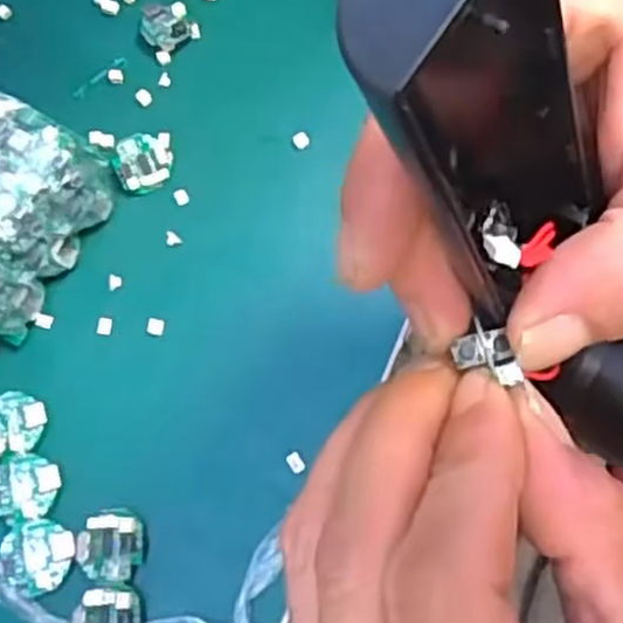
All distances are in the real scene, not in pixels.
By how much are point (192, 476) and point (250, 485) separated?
2.2 cm

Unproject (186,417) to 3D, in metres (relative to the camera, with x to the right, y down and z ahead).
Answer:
(-0.047, 0.039, 0.333)

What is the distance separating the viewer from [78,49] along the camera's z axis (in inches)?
15.01

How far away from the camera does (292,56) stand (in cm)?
37.7

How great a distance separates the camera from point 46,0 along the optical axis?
391 millimetres

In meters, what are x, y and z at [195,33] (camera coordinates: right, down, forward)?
(-0.053, -0.125, 0.378)

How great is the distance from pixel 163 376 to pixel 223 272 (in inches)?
1.86

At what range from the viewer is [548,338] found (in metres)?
0.177

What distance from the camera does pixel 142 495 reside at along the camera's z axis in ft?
1.064

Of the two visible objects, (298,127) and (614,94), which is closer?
(614,94)

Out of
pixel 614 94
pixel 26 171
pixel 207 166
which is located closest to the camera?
pixel 614 94

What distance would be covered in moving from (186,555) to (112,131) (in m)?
0.175

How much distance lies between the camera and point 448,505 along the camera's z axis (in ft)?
0.524

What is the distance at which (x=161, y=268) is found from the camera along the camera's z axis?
35.0 centimetres

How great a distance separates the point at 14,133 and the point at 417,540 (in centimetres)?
23.6

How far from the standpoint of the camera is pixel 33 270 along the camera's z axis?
0.327 meters

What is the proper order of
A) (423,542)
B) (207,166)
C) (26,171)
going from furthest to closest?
1. (207,166)
2. (26,171)
3. (423,542)

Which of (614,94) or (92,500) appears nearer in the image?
(614,94)

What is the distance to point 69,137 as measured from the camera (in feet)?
1.070

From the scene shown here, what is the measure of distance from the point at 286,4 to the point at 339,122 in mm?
67

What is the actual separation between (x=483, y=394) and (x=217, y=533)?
17.2 centimetres

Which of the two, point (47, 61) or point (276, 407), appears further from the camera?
point (47, 61)

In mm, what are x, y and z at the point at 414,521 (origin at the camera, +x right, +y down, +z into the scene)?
(18, 37, 162)
